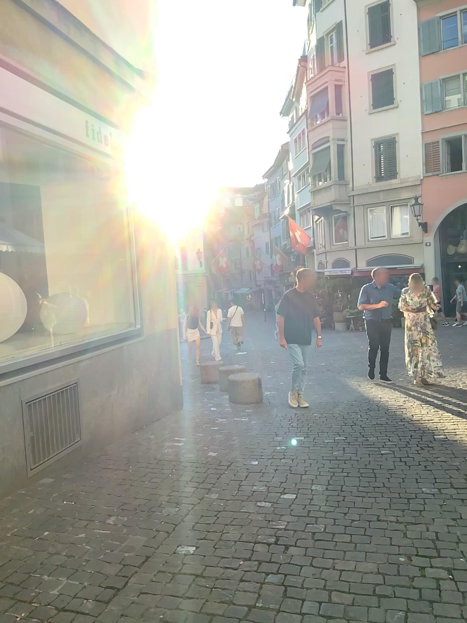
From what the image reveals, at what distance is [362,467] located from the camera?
4.16 meters

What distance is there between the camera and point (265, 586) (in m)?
2.48

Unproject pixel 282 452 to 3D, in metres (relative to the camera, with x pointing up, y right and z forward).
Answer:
(-1.33, 0.45, 4.67)

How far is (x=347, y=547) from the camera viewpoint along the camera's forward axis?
283cm

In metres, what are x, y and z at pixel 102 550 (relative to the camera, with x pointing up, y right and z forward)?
(-1.36, -0.72, 2.88)

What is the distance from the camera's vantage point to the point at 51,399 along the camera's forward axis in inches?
167

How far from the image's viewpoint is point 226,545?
9.53 feet

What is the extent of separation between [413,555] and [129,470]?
7.66 ft

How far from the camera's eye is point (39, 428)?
4.08 metres

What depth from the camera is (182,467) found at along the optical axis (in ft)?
14.1

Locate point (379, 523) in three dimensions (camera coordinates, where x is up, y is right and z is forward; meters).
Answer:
(-1.31, 0.88, 3.11)

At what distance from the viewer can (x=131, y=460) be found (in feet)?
14.6

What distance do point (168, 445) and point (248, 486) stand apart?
1320mm

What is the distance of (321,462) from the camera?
14.3 feet

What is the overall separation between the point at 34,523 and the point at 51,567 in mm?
580
